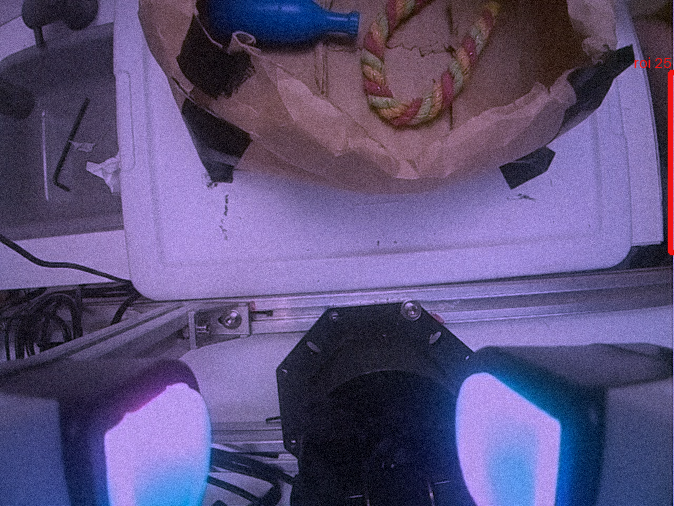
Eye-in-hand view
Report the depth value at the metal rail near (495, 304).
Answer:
28.1 cm.
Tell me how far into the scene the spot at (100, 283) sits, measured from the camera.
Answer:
32.5 cm.
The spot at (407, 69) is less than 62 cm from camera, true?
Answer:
Yep.
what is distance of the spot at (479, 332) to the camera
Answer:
28.3 cm.
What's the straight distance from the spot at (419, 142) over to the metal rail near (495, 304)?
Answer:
14.4 cm.
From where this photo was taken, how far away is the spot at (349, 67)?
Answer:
27.2 cm.
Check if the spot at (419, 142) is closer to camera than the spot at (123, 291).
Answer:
Yep.
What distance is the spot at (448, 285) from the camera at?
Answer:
28.2 cm.
